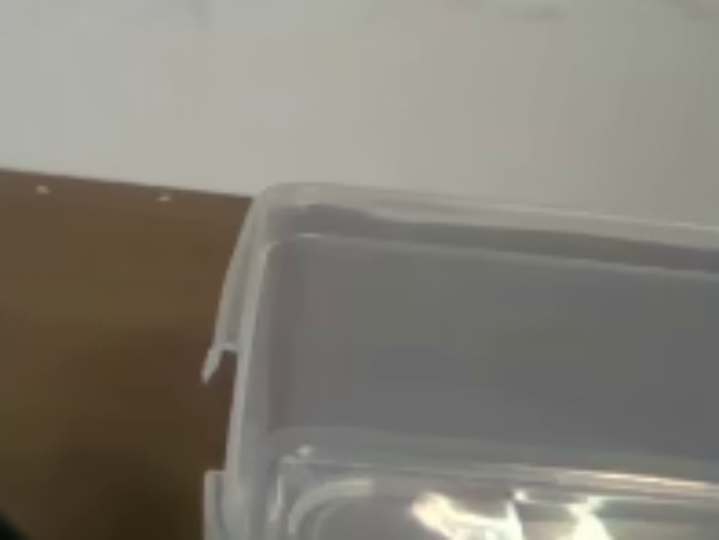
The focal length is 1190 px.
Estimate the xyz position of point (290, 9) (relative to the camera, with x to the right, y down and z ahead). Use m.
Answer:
(-0.034, -0.127, 0.588)

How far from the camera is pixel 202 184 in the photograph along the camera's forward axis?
63.0 centimetres

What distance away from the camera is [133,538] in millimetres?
372

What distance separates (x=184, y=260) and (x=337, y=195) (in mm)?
203

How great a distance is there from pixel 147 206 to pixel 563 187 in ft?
0.71

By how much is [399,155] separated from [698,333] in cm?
25.6

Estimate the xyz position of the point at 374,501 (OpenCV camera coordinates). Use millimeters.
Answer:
(5, 79, 400)

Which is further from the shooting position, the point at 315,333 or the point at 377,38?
the point at 377,38

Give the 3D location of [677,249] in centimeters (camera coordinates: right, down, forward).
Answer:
(10.2, -0.6, 38.4)

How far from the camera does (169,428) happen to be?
430 mm

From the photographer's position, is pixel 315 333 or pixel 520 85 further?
pixel 520 85

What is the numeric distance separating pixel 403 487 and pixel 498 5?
0.28m

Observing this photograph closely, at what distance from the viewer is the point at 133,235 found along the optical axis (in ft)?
1.88

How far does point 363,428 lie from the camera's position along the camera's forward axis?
0.41m

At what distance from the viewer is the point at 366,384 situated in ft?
1.33

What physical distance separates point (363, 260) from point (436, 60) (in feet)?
0.81

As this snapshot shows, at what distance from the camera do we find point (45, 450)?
0.41 metres

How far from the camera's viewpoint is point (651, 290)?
388 millimetres

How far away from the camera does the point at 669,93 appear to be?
60.5cm

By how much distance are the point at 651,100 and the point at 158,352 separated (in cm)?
28.9
